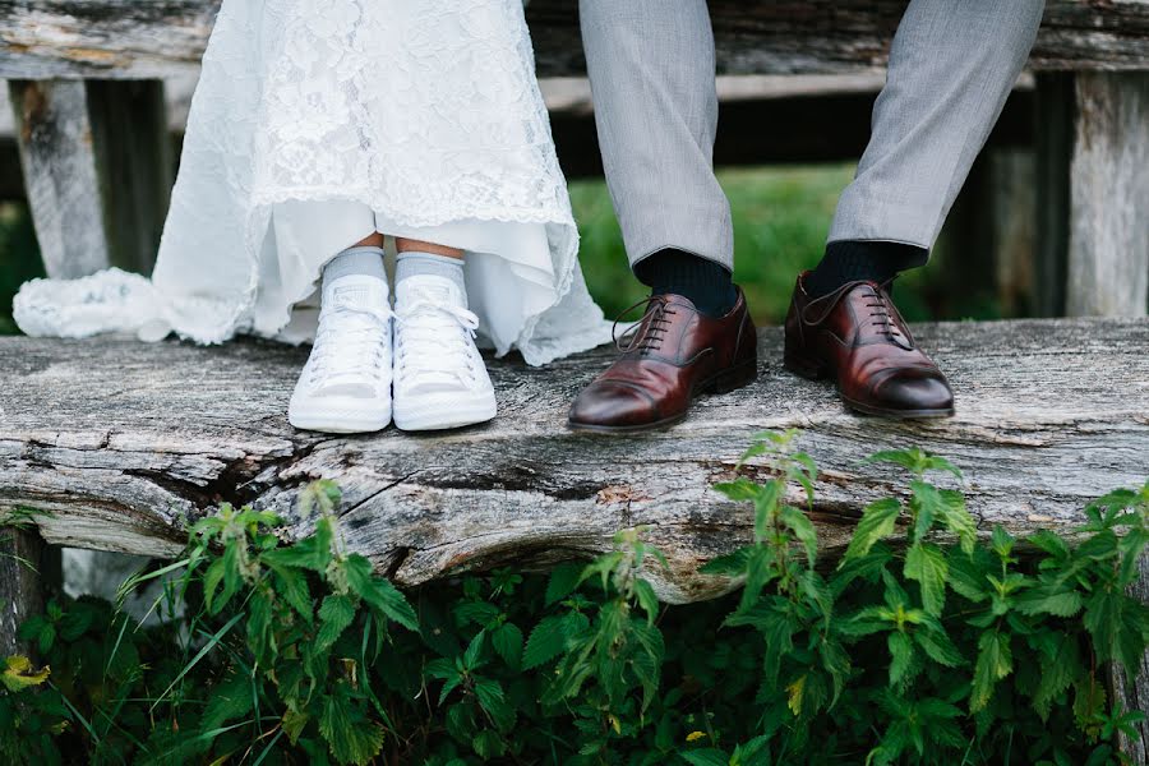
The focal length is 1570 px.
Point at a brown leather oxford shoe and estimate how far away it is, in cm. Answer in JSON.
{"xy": [669, 367], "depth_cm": 171.6}
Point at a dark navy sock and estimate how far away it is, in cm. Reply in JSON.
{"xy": [862, 263], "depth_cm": 182.3}
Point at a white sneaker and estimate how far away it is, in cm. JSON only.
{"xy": [347, 361], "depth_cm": 174.5}
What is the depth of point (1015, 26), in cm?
181.2
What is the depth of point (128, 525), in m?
1.75
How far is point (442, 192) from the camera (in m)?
1.81
